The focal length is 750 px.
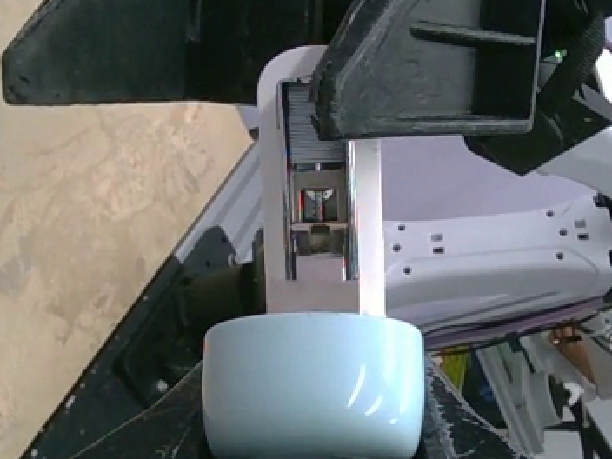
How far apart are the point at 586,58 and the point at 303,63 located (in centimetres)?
21.3

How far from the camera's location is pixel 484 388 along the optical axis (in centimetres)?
147.4

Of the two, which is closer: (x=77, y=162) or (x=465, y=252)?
(x=465, y=252)

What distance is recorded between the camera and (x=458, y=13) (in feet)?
0.58

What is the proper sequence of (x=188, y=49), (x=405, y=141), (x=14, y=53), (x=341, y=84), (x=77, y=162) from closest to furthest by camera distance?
(x=341, y=84), (x=14, y=53), (x=188, y=49), (x=77, y=162), (x=405, y=141)

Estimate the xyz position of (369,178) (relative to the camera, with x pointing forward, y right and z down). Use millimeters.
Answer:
(157, 14, -11)

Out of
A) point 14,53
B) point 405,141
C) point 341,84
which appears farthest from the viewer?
point 405,141

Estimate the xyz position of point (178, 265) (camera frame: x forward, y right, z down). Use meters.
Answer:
(0.622, -0.103, 0.029)

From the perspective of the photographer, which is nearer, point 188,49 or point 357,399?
point 357,399

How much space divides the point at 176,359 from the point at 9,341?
13.5 cm

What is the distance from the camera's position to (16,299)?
0.47m

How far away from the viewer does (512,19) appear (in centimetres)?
18.3

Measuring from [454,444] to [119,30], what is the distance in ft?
0.54

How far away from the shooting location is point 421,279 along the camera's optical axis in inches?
19.85

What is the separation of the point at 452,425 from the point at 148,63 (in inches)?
6.42

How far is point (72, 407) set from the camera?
1.570 ft

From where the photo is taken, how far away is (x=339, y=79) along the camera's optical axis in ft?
0.48

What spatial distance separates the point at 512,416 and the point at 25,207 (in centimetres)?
120.3

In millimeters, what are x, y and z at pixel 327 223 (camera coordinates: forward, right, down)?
(154, 5, -1)

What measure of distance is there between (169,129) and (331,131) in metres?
0.55

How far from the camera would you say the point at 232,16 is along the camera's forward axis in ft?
0.79

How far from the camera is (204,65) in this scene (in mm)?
246
